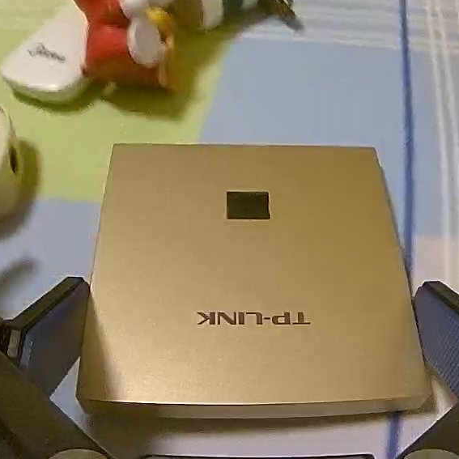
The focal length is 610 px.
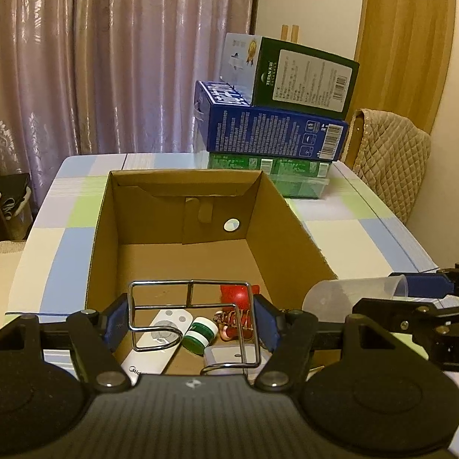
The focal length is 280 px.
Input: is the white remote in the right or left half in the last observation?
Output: left
